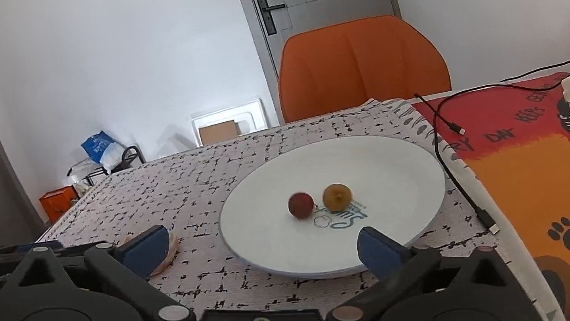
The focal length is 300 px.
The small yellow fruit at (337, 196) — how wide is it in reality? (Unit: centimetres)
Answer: 3.0
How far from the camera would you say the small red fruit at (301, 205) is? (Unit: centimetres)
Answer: 27.2
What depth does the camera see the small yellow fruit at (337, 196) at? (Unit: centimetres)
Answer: 26.9
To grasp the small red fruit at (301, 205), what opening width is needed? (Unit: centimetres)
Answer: 2.5
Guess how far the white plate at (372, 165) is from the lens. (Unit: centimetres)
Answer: 30.1
